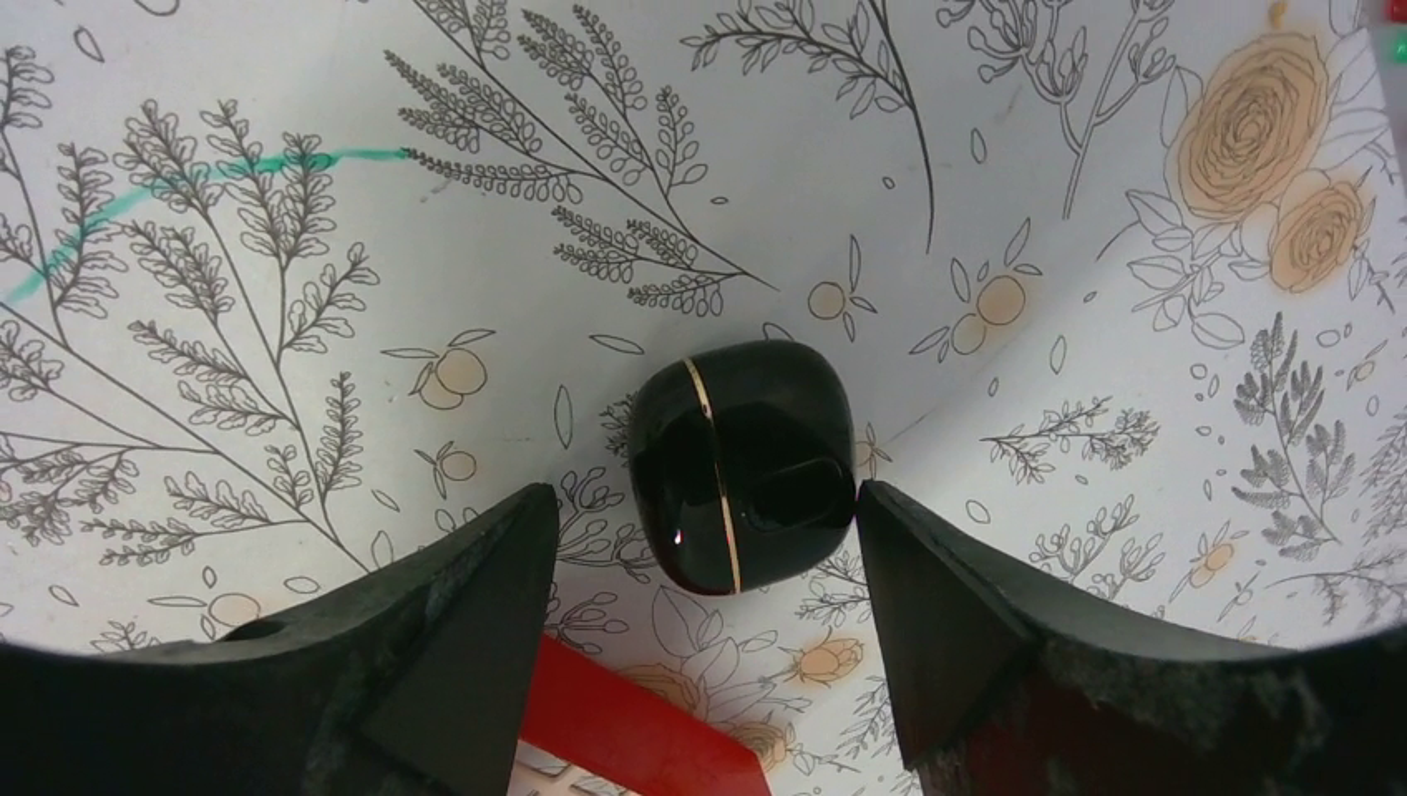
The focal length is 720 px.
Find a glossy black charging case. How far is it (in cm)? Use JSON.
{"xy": [740, 446], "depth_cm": 13.4}
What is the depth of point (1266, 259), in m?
0.17
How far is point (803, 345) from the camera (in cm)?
14.8
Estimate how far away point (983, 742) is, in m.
0.08
